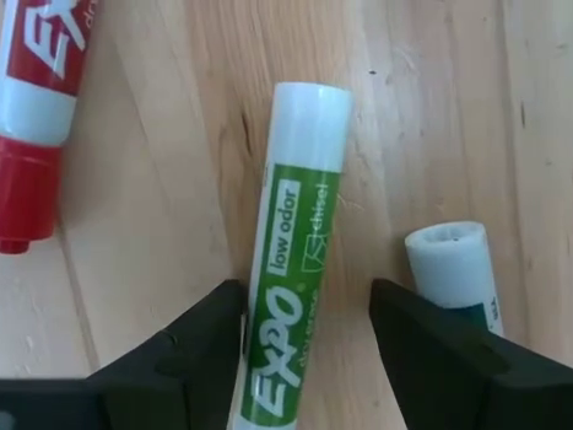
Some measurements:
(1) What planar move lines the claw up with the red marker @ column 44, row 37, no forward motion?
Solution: Move 0.057 meters left and 0.063 meters up to align with the red marker @ column 44, row 37.
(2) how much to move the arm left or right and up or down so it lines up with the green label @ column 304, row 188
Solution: Slide 0.003 meters left and 0.033 meters up.
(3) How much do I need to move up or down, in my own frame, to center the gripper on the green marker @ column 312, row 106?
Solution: Should be 0.050 meters up.
